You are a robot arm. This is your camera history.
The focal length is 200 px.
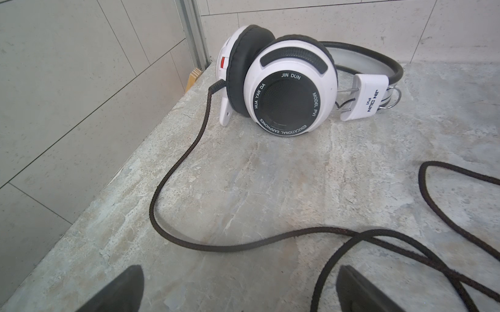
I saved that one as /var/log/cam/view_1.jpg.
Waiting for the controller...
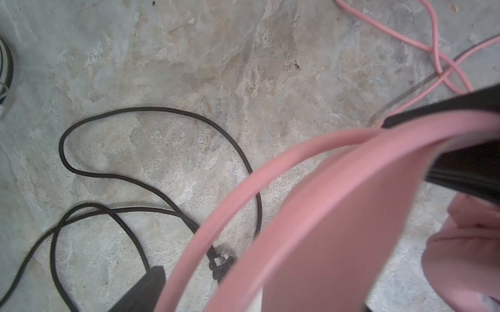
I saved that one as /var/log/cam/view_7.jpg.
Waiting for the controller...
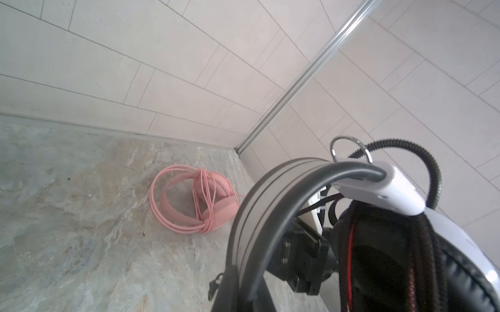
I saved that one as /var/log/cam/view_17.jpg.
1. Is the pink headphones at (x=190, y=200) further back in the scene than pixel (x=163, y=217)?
Yes.
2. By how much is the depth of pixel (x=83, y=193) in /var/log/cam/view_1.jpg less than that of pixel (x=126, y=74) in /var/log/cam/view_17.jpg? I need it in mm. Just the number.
208
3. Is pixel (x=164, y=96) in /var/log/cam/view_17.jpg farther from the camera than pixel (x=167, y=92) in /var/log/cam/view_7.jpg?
Yes.
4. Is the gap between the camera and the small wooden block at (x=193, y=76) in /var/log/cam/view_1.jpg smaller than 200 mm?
No.
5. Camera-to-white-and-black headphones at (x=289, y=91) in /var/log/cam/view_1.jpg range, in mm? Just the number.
200
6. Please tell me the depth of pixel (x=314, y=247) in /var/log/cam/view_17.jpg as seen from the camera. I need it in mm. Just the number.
245
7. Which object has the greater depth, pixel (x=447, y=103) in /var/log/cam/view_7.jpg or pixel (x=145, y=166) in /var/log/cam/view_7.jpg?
pixel (x=145, y=166) in /var/log/cam/view_7.jpg
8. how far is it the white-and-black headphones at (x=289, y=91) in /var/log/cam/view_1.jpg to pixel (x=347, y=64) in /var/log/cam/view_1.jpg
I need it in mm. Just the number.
193
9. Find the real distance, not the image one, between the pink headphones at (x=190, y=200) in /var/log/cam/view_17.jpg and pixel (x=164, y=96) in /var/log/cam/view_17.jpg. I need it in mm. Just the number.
292
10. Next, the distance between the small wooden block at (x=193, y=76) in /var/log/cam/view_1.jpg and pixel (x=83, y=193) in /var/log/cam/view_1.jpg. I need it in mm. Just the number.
266
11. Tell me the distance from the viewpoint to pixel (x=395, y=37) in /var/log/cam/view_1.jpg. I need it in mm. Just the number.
354
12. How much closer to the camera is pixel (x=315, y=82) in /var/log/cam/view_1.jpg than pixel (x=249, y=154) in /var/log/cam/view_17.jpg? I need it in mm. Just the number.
802
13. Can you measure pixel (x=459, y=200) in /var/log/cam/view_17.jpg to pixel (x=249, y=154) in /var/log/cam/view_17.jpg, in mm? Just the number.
718
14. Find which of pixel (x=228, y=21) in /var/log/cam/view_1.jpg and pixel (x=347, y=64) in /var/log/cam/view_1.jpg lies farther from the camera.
pixel (x=228, y=21) in /var/log/cam/view_1.jpg
